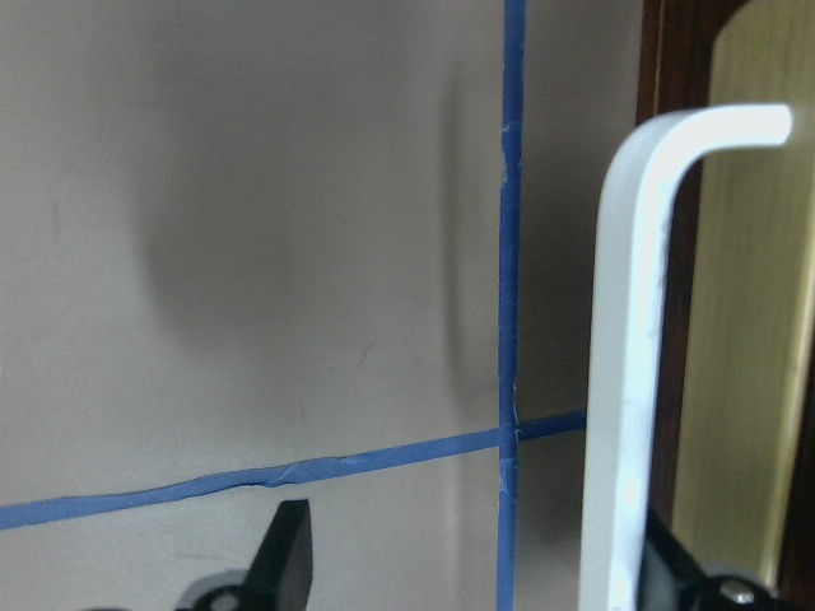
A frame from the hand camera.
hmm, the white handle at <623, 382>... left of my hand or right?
right
